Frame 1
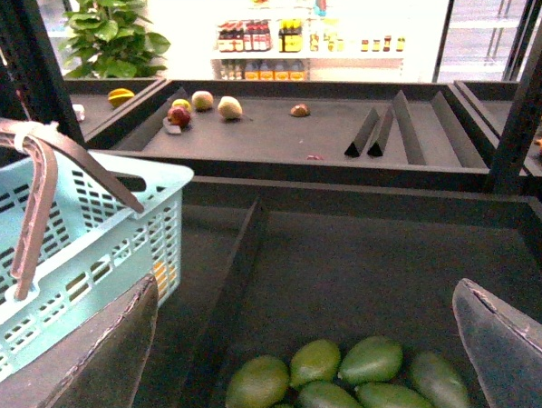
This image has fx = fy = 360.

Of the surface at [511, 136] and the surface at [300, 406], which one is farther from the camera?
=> the surface at [511, 136]
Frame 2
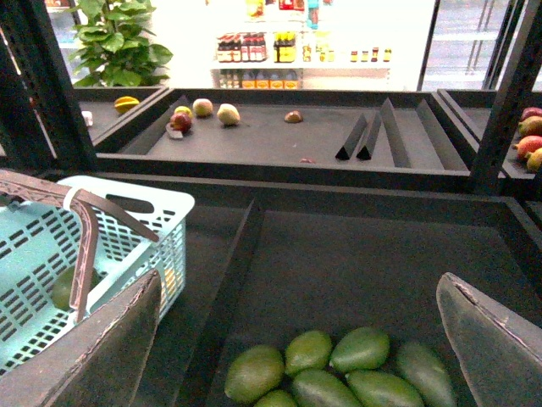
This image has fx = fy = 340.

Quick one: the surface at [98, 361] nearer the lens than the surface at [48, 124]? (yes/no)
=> yes
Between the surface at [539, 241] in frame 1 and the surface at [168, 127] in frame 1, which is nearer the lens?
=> the surface at [539, 241] in frame 1
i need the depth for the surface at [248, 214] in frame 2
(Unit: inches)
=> roughly 29.0 in
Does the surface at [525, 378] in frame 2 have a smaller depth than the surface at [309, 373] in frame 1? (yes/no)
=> yes
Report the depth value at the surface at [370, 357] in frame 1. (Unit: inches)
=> roughly 18.5 in
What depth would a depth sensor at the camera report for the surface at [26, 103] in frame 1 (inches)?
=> roughly 33.6 in
